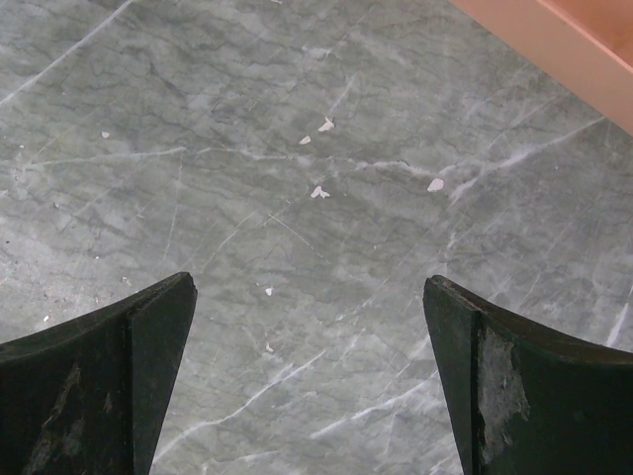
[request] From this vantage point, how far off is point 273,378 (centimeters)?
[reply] Roughly 24.4 cm.
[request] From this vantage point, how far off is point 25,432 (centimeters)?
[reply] Roughly 6.4 cm.
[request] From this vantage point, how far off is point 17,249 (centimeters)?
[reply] Roughly 22.7 cm.
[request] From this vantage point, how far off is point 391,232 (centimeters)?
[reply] Roughly 24.4 cm.
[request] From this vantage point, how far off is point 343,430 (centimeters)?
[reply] Roughly 24.9 cm.
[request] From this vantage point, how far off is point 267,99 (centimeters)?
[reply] Roughly 23.3 cm.
